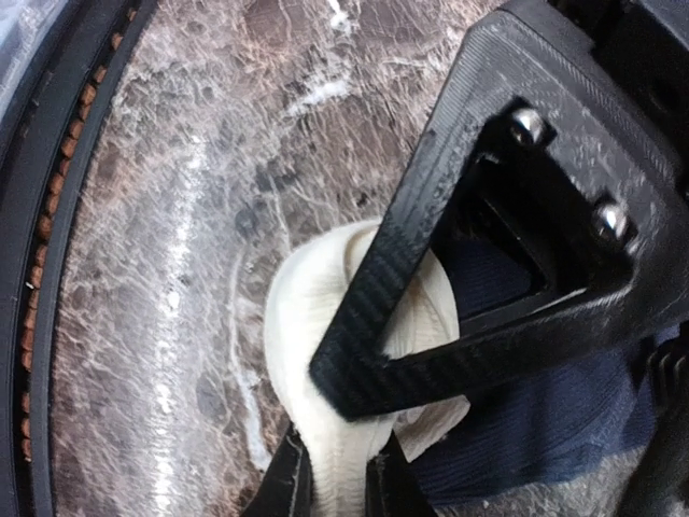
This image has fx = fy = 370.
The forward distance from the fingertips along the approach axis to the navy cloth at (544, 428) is 7 mm.
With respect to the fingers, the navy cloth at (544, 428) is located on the right.
